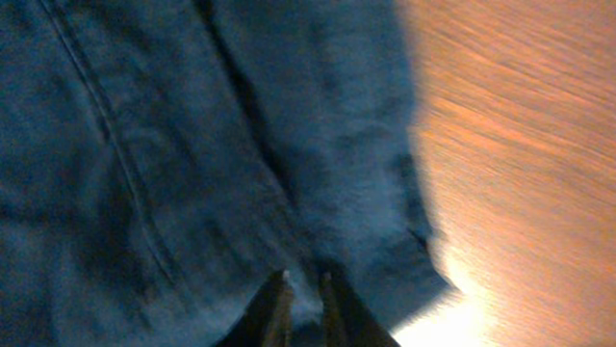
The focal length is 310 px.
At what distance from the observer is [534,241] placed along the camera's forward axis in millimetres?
150

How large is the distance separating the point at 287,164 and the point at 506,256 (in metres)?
0.116

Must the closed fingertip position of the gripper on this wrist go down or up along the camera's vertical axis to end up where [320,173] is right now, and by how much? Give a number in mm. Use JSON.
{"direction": "up", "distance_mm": 34}

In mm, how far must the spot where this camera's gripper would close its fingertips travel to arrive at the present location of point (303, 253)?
46

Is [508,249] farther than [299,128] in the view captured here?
Yes

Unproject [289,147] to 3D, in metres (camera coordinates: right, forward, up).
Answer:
(-0.007, 0.130, 0.010)

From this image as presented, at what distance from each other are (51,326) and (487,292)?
206 millimetres

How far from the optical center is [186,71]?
125mm

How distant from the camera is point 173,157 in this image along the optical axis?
13.3 centimetres

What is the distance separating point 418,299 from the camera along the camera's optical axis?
0.490 ft

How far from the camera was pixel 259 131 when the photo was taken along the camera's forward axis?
0.424ft

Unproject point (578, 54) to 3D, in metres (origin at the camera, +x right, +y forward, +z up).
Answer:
(0.119, 0.135, 0.051)

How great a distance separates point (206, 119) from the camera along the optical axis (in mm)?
129

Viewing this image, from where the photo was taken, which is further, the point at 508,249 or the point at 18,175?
the point at 508,249

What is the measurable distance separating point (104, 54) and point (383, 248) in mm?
143

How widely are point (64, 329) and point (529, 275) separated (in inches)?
8.73

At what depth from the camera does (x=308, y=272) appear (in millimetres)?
143

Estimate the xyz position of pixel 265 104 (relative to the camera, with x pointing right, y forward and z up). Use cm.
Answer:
(-1.6, 12.7, 2.8)

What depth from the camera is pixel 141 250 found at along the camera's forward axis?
0.449 ft

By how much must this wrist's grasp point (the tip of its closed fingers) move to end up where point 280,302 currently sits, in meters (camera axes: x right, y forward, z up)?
(-0.005, -0.026, 0.006)

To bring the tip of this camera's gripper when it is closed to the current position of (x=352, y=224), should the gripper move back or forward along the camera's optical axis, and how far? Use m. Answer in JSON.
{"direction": "forward", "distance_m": 0.045}

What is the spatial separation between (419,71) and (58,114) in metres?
0.150

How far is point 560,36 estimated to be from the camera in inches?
5.22

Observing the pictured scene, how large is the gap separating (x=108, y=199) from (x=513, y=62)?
7.25 inches
